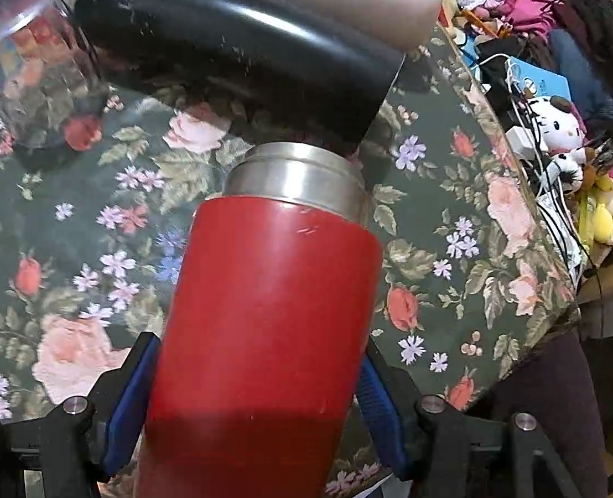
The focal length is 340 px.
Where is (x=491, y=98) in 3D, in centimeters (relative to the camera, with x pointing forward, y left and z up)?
(48.2, -32.8, 25.3)

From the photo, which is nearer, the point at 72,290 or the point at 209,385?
the point at 209,385

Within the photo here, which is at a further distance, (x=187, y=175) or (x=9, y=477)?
(x=187, y=175)

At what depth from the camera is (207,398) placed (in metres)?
0.072

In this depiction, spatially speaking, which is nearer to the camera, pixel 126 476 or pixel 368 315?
pixel 368 315

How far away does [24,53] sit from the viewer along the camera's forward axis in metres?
0.097

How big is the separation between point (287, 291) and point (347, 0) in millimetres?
185

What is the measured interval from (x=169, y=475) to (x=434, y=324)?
0.475 feet

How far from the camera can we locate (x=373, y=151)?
0.628ft

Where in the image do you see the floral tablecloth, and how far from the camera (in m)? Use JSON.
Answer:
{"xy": [33, 254], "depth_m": 0.134}

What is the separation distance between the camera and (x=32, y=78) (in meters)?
0.111

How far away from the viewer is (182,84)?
0.179 metres

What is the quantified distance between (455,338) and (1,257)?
253 millimetres

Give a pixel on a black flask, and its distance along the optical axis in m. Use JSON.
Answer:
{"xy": [243, 55], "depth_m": 0.138}

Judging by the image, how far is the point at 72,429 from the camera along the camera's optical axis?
5.4 cm

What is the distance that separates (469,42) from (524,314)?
2.391 ft

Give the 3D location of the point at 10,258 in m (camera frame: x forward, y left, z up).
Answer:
(0.129, 0.155, -0.005)

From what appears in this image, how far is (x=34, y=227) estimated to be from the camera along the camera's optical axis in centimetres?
13.7

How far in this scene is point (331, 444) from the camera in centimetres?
8.3

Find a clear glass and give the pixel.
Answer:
(39,72)
